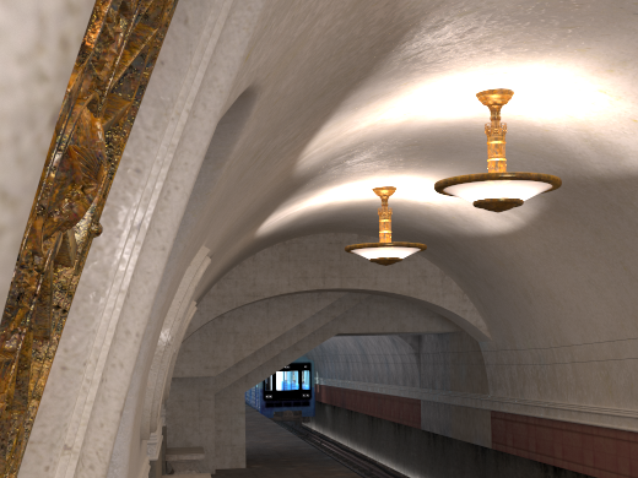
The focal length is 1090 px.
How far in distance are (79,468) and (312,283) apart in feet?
54.7

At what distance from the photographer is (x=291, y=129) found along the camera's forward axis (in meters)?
6.38

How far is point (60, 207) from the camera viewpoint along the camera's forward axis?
813 mm

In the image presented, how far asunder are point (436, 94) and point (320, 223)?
815 cm

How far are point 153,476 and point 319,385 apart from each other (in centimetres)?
3221

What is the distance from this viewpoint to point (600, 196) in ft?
35.3

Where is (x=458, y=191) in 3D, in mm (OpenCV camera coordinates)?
(1085, -368, 8422)

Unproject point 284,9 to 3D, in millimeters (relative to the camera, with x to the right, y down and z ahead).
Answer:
(-90, -607, 2905)

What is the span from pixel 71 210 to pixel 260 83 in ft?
9.68

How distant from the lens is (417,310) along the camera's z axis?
20.6 meters

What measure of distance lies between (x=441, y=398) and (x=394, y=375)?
5.00m

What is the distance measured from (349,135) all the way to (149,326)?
4.28m

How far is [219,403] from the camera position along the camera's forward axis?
1993 cm

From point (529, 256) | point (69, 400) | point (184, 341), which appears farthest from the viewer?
point (184, 341)

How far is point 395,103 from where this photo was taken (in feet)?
27.2

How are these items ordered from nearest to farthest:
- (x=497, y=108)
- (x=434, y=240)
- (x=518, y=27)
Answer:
(x=518, y=27)
(x=497, y=108)
(x=434, y=240)

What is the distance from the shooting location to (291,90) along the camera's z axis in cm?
482

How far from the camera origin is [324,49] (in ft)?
15.3

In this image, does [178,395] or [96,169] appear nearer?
[96,169]

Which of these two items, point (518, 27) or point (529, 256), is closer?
point (518, 27)

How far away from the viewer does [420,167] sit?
11945 millimetres

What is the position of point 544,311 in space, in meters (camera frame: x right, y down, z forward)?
(3.16, 1.02, 15.06)

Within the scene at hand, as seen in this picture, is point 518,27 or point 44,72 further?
point 518,27
